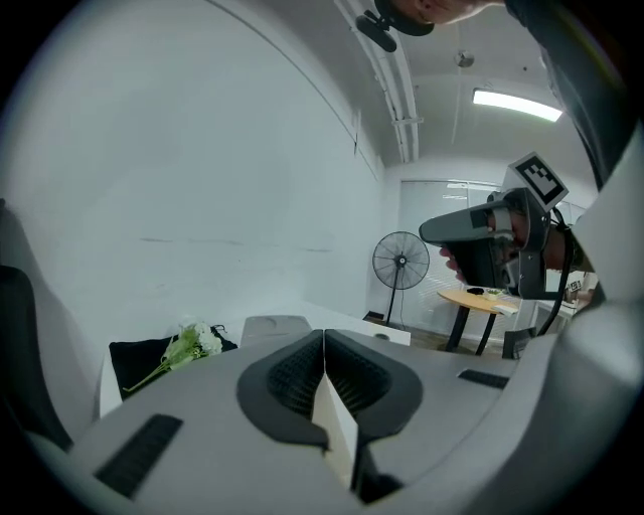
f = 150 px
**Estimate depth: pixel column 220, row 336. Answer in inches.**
About 14.6 in

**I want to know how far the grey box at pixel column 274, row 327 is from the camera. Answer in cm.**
About 40.8 cm

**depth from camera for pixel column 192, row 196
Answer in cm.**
About 35.6 cm

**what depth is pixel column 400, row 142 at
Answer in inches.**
About 64.9 in

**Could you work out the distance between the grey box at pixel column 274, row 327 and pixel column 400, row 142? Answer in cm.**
About 248.2 cm

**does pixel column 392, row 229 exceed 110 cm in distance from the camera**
Yes

